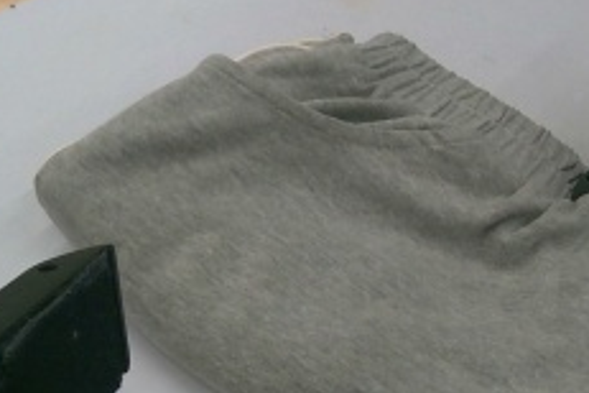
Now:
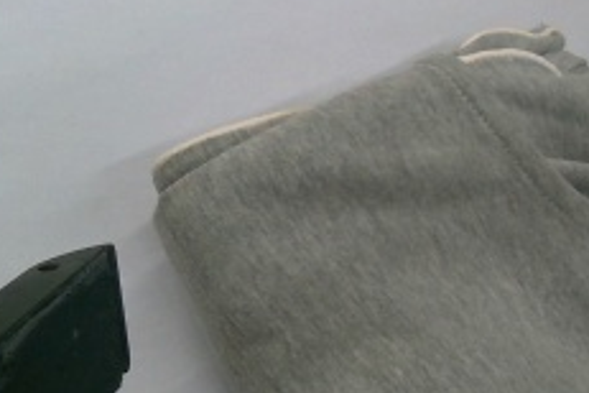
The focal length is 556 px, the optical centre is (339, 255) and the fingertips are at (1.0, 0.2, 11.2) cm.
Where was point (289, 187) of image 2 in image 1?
[115, 154]
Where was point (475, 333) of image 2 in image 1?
[269, 220]
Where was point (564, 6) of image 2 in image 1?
[366, 17]
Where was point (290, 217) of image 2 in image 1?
[123, 175]
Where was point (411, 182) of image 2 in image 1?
[202, 136]
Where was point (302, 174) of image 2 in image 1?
[121, 144]
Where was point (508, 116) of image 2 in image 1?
[258, 79]
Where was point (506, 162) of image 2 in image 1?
[267, 108]
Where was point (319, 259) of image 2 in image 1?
[147, 195]
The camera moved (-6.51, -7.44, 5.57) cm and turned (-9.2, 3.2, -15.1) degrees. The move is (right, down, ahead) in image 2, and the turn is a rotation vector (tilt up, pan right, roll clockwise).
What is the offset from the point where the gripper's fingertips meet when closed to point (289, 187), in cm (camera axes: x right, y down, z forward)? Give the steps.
In image 1: (115, 154)
Lens distortion: small
With the camera's turn undone = (115, 154) rotated by (9.2, -3.2, 15.1) degrees = (115, -9)
Parallax in y = -9 - 187 = -196 px
Pixels from centre = -9 - 255 = -264 px
Depth = (focal length × move down - pixels from centre × move ahead) / parallax = (556 × (-7.44) - (-264) × 5.57) / (-196) = (-4136.64 - (-1470.48)) / (-196) = -2666.16 / (-196) = 13.6 cm
Right of the camera = (x - centre x) × depth / focal length = (289 - 339) × 13.6 / 556 = -1.2 cm
Down from the camera = (y - centre y) × depth / focal length = (187 - 255) × 13.6 / 556 = -1.7 cm
Offset = (right, down, depth) - fingertips = (-1.2, -1.7, 13.6) - (1.0, 0.2, 11.2) = (-2.2, -1.9, 2.4) cm
Would closing now pinch that exact spot? no
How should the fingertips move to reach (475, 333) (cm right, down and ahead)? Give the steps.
In image 1: (269, 220)
Lens distortion: small
With the camera's turn undone = (269, 220) rotated by (9.2, -3.2, 15.1) degrees = (259, 107)
Parallax in y = 107 - 333 = -226 px
Pixels from centre = 107 - 255 = -148 px
Depth = (focal length × move down - pixels from centre × move ahead) / parallax = (556 × (-7.44) - (-148) × 5.57) / (-226) = (-4136.64 - (-824.36)) / (-226) = -3312.28 / (-226) = 14.7 cm
Right of the camera = (x - centre x) × depth / focal length = (475 - 339) × 14.7 / 556 = 3.6 cm
Down from the camera = (y - centre y) × depth / focal length = (333 - 255) × 14.7 / 556 = 2.1 cm
Offset = (right, down, depth) - fingertips = (3.6, 2.1, 14.7) - (1.0, 0.2, 11.2) = (2.6, 1.9, 3.5) cm
Would closing now pinch that exact spot? no
